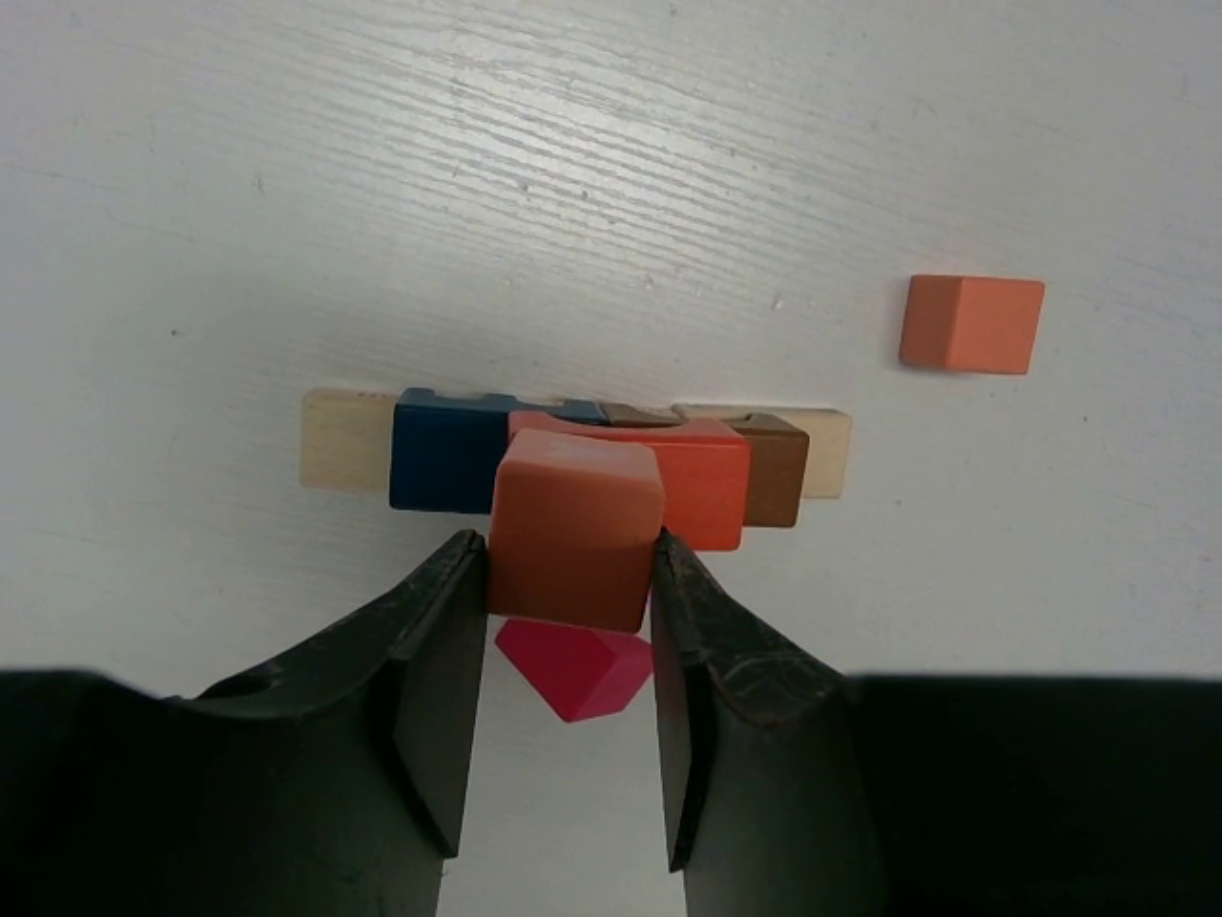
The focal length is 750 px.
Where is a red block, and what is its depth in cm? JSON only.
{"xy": [573, 669], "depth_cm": 25.3}
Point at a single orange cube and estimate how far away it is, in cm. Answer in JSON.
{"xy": [972, 321], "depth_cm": 23.3}
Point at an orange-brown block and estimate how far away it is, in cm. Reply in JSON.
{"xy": [577, 526], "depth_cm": 13.8}
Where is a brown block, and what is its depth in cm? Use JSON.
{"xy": [776, 469], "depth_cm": 22.0}
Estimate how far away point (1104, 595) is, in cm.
30.2
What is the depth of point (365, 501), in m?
0.252
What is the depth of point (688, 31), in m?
0.227
